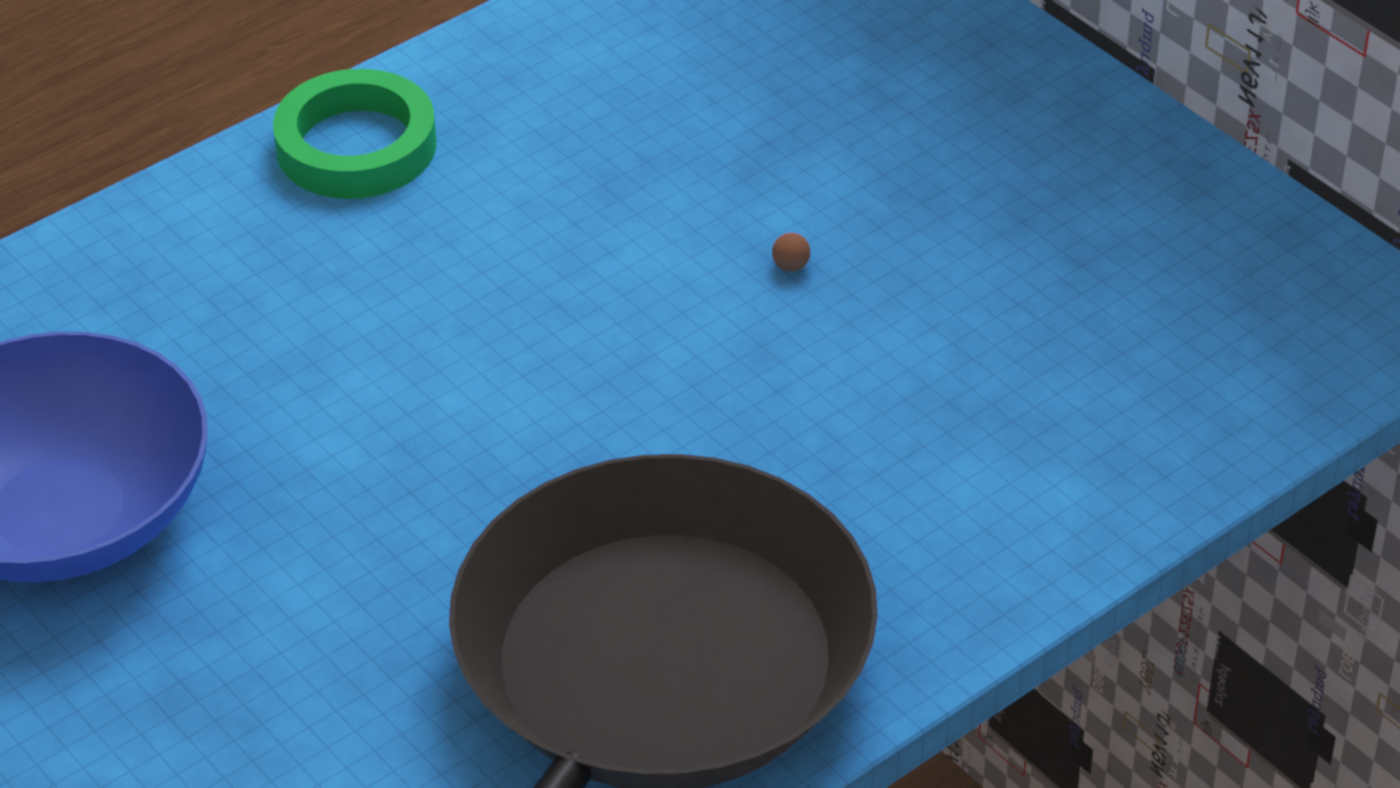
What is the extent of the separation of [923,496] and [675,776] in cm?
28.5

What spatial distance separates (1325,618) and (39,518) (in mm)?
946

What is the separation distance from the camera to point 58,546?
1875mm

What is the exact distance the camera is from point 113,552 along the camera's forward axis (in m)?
1.811

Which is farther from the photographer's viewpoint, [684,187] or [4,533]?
[684,187]

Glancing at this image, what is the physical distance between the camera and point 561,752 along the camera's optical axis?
1705 millimetres

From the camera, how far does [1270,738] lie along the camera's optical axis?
7.989ft

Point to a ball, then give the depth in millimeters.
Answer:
[791, 252], 2026 millimeters

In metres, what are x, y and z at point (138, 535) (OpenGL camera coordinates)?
(-0.321, -0.081, -1.815)

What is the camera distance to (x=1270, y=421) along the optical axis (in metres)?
1.940

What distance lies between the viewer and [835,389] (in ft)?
6.449

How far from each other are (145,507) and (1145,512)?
595 mm

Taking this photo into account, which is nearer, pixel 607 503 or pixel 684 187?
pixel 607 503

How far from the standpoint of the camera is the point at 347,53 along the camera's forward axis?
361.9cm

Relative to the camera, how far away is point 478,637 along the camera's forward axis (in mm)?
1791

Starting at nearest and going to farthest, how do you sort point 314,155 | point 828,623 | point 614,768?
point 614,768 < point 828,623 < point 314,155

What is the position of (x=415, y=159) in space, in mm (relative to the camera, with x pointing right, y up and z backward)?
(-188, 155, -2106)

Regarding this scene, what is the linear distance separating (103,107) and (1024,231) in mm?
1740
